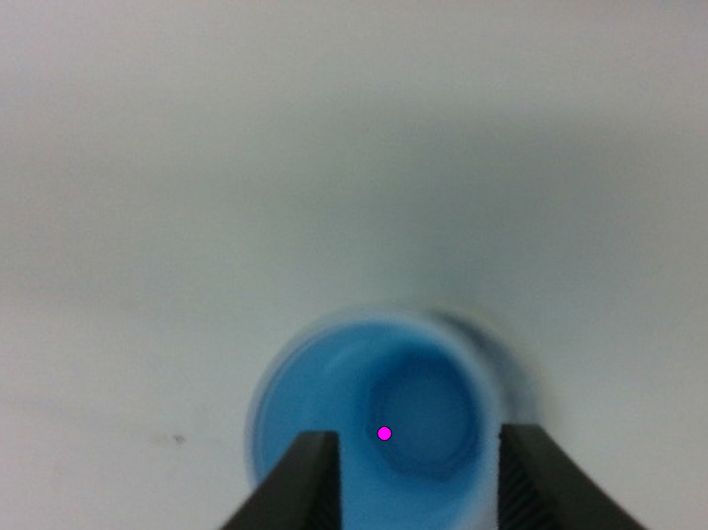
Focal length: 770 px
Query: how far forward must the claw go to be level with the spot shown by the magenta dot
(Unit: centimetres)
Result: 13 centimetres.
